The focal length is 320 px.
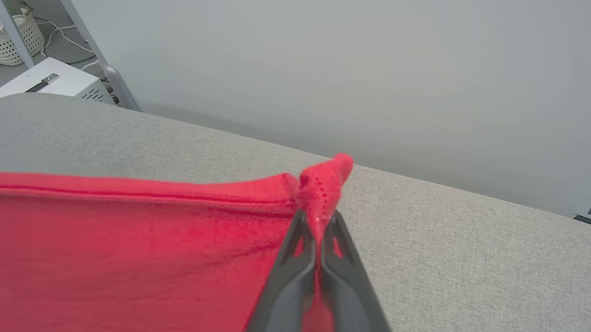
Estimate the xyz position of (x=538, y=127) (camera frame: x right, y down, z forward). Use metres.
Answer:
(0.380, -0.060, 0.484)

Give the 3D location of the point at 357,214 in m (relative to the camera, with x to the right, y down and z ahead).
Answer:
(0.076, 0.060, 0.385)

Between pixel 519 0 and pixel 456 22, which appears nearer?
pixel 519 0

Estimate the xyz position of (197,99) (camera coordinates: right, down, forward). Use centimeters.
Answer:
(-24.0, -16.2, 79.7)

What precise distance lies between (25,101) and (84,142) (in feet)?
0.72

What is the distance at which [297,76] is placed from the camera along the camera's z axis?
0.61 m

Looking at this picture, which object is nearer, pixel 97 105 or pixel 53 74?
pixel 97 105

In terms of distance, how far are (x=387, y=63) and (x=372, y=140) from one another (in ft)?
0.60

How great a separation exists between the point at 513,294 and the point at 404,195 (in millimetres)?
160

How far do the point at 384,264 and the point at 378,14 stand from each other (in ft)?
1.14

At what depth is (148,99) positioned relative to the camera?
88.6cm

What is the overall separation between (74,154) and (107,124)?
0.07 metres

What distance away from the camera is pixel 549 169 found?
0.53 meters

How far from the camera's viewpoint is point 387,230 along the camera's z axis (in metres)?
0.37

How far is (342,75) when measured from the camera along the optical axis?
565 mm

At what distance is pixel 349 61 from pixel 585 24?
12.15 inches

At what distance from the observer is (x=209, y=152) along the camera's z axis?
46.8 centimetres

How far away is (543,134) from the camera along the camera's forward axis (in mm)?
488

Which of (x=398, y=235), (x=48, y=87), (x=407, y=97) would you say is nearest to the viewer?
(x=398, y=235)

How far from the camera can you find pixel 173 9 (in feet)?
2.00

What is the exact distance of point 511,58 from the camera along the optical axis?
1.403 feet

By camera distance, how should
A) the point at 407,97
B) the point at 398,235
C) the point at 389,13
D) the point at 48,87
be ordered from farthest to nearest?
1. the point at 48,87
2. the point at 407,97
3. the point at 389,13
4. the point at 398,235

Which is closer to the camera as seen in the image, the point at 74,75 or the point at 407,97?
the point at 407,97
